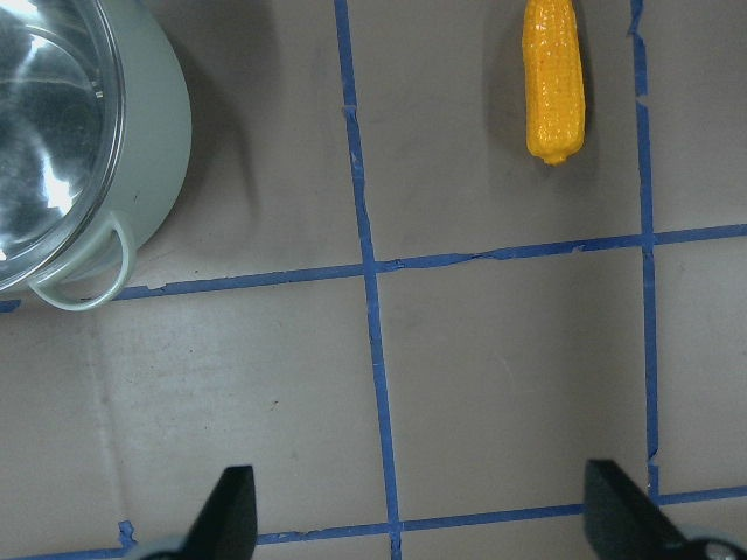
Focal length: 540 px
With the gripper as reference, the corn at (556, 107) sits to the right.
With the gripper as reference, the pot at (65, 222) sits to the left.
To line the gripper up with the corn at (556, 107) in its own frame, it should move 12.0 centimetres right and 16.3 centimetres up.
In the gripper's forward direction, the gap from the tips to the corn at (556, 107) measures 25.5 centimetres.
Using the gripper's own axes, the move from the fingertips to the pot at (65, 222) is 19.9 centimetres left, 7.8 centimetres up and 17.3 centimetres forward.
